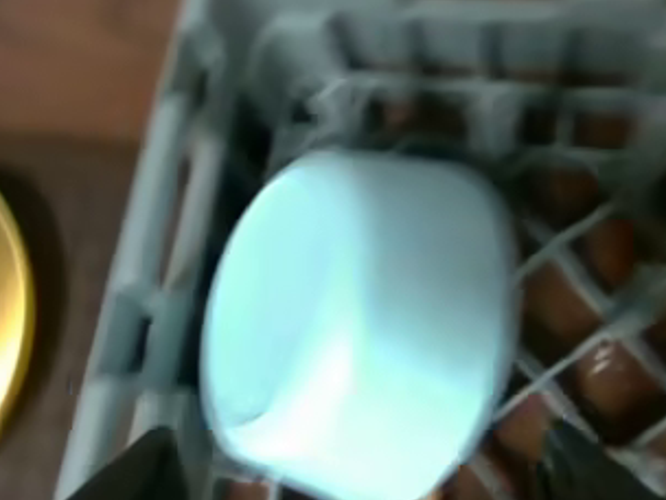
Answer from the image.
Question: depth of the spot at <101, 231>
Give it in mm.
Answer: 339 mm

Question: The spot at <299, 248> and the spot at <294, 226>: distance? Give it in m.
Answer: 0.01 m

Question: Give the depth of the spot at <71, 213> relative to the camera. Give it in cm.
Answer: 35 cm

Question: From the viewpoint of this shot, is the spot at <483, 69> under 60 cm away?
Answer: Yes

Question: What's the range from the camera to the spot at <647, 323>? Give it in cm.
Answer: 26 cm

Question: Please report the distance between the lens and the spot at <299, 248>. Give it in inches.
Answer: 8 in

